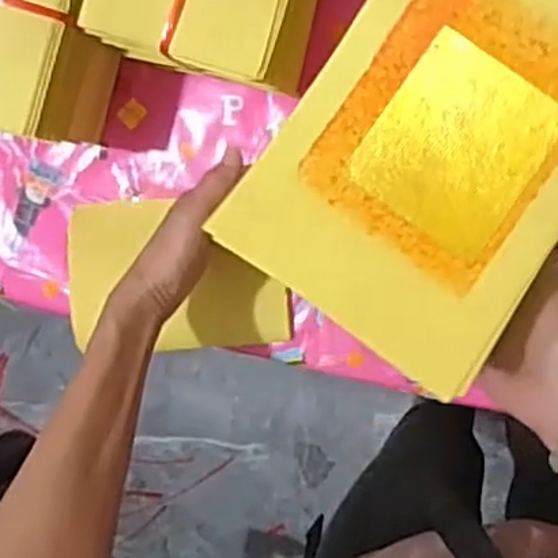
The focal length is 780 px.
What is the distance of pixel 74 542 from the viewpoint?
1.446 ft

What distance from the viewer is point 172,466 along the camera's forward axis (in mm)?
1452

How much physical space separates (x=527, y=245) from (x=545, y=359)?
0.089 m

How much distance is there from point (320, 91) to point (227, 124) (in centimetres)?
20.8

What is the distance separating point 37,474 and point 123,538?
1.095 m

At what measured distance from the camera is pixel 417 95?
1.391ft

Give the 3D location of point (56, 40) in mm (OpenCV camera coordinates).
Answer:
(-138, -153, 514)

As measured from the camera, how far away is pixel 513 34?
40.2 cm

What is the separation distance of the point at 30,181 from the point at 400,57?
0.355 metres

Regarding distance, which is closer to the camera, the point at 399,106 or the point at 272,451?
the point at 399,106

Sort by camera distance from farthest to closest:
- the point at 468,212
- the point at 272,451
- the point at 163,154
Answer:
1. the point at 272,451
2. the point at 163,154
3. the point at 468,212

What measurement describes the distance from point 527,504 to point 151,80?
626 millimetres

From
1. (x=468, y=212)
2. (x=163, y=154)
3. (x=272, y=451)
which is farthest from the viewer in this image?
(x=272, y=451)

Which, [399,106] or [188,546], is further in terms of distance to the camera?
[188,546]

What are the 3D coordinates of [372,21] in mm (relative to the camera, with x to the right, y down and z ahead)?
(51, -144, 421)

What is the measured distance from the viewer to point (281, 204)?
0.438 meters

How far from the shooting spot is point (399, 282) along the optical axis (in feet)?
1.403

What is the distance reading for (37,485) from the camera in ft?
1.481

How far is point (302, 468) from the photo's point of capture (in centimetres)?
141.5

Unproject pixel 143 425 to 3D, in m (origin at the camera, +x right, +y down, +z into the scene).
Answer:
(-0.221, 0.243, 1.457)

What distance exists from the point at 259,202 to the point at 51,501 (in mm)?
184

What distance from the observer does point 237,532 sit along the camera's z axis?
1450 mm
